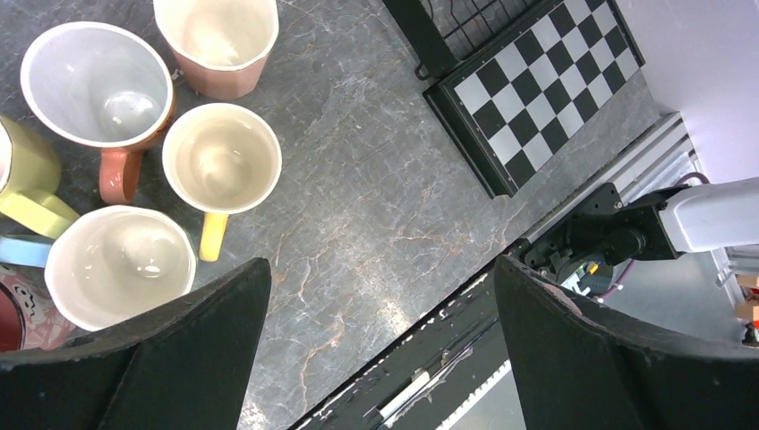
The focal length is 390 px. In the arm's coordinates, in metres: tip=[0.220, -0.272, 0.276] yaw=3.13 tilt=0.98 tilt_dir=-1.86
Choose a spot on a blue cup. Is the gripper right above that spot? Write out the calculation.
Blue cup: at (24, 250)
Spot straight below the gripper: (286, 247)
Gap right in the image ≈ -0.171 m
Gap up in the image ≈ 0.004 m
Image right, in the arm's axes = (cos(yaw), sin(yaw)) = (cos(3.13), sin(3.13)) = (-1.000, 0.012)
Image up, in the arm's axes = (-sin(yaw), cos(yaw)) = (-0.012, -1.000)
Move = gap right * image right + gap up * image up = -0.171 * (-1.000, 0.012) + 0.004 * (-0.012, -1.000) = (0.171, -0.006) m
New position = tip + move = (0.220, -0.272) + (0.171, -0.006) = (0.391, -0.278) m
Length of the move = sqrt(0.171^2 + (-0.006)^2) = 0.171 m
Lined up (within 0.02 m)? 0.171 >= 0.02, so no
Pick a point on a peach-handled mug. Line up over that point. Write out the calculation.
Peach-handled mug: at (96, 78)
Spot straight below the gripper: (286, 247)
Gap right in the image ≈ -0.152 m
Gap up in the image ≈ 0.134 m
Image right, in the arm's axes = (cos(yaw), sin(yaw)) = (cos(3.13), sin(3.13)) = (-1.000, 0.012)
Image up, in the arm's axes = (-sin(yaw), cos(yaw)) = (-0.012, -1.000)
Move = gap right * image right + gap up * image up = -0.152 * (-1.000, 0.012) + 0.134 * (-0.012, -1.000) = (0.150, -0.136) m
New position = tip + move = (0.220, -0.272) + (0.150, -0.136) = (0.370, -0.408) m
Length of the move = sqrt(0.150^2 + (-0.136)^2) = 0.202 m
Lined up before the move (within 0.02 m)? 0.202 >= 0.02, so no
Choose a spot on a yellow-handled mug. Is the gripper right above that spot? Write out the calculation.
Yellow-handled mug: at (32, 206)
Spot straight below the gripper: (286, 247)
Gap right in the image ≈ -0.168 m
Gap up in the image ≈ 0.031 m
Image right, in the arm's axes = (cos(yaw), sin(yaw)) = (cos(3.13), sin(3.13)) = (-1.000, 0.012)
Image up, in the arm's axes = (-sin(yaw), cos(yaw)) = (-0.012, -1.000)
Move = gap right * image right + gap up * image up = -0.168 * (-1.000, 0.012) + 0.031 * (-0.012, -1.000) = (0.168, -0.033) m
New position = tip + move = (0.220, -0.272) + (0.168, -0.033) = (0.388, -0.305) m
Length of the move = sqrt(0.168^2 + (-0.033)^2) = 0.171 m
Lined up (within 0.02 m)? 0.171 >= 0.02, so no
